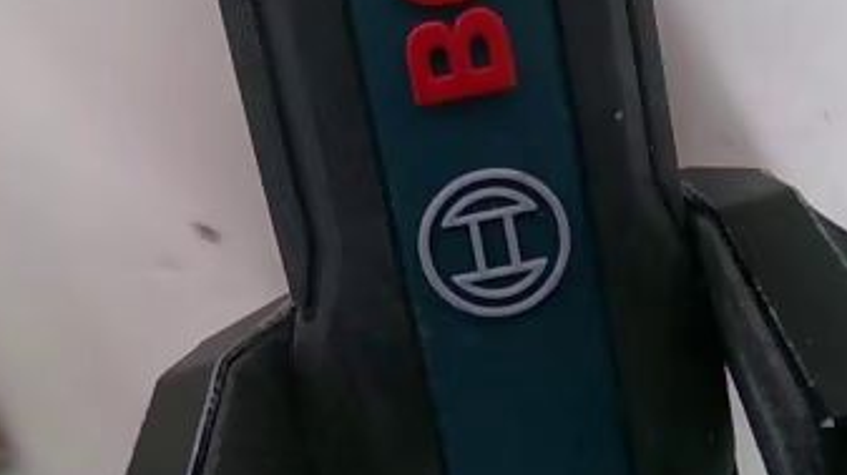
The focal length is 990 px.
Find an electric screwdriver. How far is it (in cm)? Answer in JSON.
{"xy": [461, 126], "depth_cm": 7.3}
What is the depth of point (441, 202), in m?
0.074
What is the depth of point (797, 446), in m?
0.063
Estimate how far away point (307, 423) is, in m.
0.085
